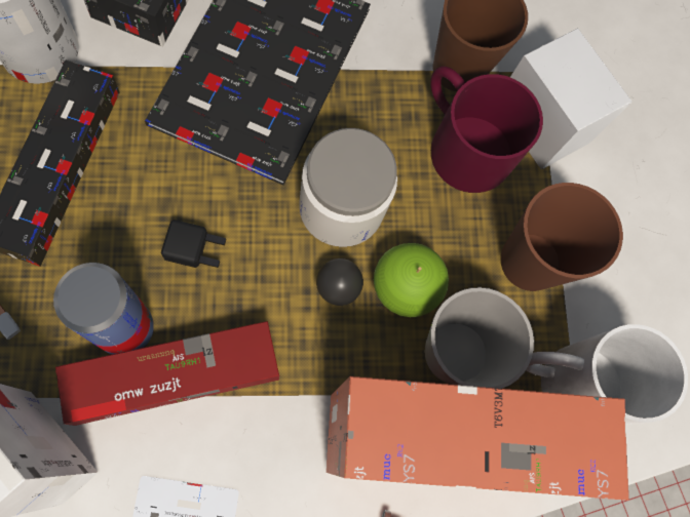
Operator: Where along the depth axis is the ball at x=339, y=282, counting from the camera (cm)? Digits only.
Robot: 62.8
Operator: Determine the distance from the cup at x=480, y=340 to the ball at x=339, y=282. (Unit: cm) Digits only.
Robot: 14.5
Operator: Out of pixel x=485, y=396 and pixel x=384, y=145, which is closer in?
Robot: pixel x=485, y=396
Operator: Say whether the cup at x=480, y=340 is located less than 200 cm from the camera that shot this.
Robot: yes
